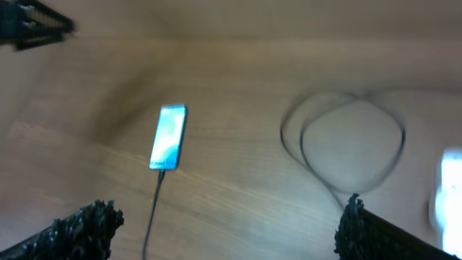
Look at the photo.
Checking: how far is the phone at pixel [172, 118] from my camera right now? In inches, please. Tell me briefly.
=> 22.9 inches, roughly.
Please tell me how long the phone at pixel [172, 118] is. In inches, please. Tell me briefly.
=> Somewhere around 6.5 inches.
